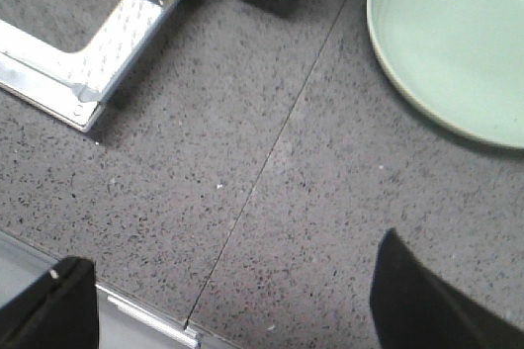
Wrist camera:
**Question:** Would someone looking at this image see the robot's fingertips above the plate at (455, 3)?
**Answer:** No.

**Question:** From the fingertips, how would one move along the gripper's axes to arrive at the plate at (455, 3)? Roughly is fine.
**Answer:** Right 18 cm, up 5 cm, forward 32 cm.

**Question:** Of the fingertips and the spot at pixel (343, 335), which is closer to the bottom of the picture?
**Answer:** The spot at pixel (343, 335).

